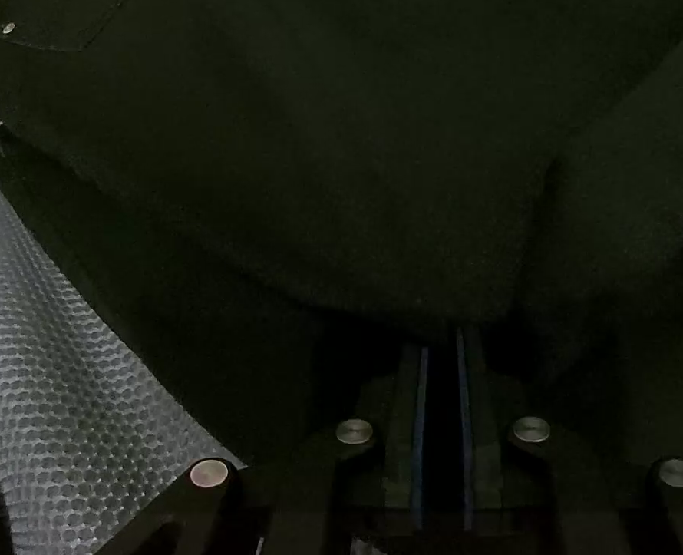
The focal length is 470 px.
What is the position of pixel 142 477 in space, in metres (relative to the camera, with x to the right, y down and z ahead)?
(-0.080, 0.078, 0.161)

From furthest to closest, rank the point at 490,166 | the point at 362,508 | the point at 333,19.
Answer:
the point at 333,19 > the point at 490,166 > the point at 362,508

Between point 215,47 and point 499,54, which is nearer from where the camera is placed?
point 499,54

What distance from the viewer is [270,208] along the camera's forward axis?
0.14 meters

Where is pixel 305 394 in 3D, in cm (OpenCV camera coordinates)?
(-1.1, 3.4, 13.5)

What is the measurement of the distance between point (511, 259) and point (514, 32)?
7.5cm

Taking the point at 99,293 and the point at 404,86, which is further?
the point at 99,293

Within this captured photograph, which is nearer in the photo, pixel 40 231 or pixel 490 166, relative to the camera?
pixel 490 166

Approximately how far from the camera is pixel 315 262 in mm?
136

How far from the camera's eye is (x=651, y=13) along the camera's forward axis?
0.362ft

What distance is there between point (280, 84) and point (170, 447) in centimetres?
13.5

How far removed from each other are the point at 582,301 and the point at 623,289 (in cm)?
1.0

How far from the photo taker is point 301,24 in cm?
15.6

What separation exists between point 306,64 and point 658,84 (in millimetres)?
113

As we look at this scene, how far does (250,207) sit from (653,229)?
0.12 meters

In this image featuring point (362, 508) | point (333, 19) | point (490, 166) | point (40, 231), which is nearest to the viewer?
point (362, 508)

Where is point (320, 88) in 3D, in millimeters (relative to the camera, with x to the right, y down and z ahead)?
(-8, -60, 145)

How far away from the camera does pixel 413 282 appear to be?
12.2cm

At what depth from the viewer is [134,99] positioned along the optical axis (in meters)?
0.18

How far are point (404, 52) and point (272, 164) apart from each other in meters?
0.06

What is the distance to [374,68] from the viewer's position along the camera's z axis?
0.14m

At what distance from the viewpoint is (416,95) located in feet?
0.44

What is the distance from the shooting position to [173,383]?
151 millimetres
